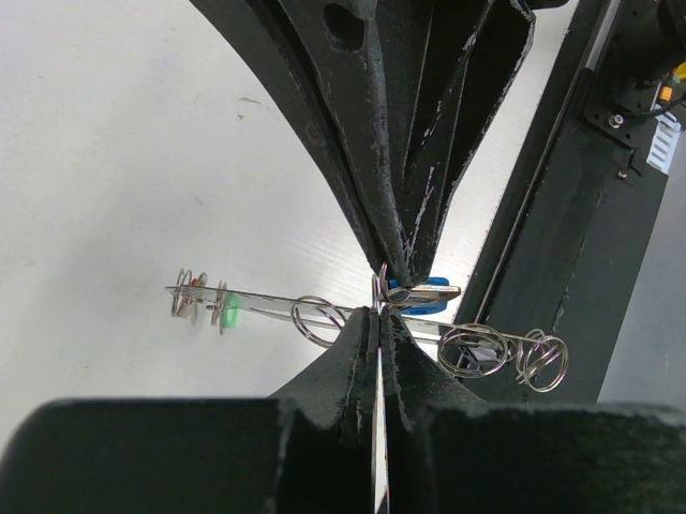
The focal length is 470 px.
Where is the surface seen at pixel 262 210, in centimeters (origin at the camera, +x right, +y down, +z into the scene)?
(-6.2, -3.6, 37.2)

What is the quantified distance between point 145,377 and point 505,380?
0.279 metres

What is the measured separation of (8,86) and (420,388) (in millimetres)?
405

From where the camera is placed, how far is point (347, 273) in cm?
37.5

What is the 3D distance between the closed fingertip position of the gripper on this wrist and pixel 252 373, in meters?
0.227

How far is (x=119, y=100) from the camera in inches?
14.56

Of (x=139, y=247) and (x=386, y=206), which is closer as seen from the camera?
(x=386, y=206)

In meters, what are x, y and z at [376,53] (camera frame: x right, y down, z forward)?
(0.007, -0.039, 0.088)

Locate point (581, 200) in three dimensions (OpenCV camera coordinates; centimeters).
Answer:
(22.8, -5.4, 42.4)

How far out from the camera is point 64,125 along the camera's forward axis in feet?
1.180

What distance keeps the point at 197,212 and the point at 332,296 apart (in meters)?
0.121

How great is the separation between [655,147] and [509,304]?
240 millimetres

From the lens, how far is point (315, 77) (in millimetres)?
90

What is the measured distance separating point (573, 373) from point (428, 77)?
36.6cm

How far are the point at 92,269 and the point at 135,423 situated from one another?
1.153 feet

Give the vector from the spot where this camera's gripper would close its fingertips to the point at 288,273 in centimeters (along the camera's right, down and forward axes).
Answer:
(-5.3, -0.6, 21.9)

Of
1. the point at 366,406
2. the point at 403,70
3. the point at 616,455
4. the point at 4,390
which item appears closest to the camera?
the point at 616,455

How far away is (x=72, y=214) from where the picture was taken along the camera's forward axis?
1.147 feet

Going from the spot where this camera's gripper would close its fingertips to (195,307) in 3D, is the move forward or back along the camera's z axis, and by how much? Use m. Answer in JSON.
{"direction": "forward", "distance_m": 0.203}

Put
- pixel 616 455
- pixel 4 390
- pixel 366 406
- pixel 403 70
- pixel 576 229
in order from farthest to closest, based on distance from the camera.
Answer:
pixel 576 229 → pixel 4 390 → pixel 403 70 → pixel 366 406 → pixel 616 455

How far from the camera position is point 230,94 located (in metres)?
0.384

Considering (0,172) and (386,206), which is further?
(0,172)

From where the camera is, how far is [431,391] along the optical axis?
8.0cm

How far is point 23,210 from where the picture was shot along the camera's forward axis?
1.133 ft

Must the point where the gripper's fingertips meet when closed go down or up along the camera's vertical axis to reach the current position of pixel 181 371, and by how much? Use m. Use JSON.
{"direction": "down", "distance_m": 0.063}

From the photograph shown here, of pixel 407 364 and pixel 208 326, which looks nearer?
pixel 407 364

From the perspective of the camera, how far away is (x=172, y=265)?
1.164 feet
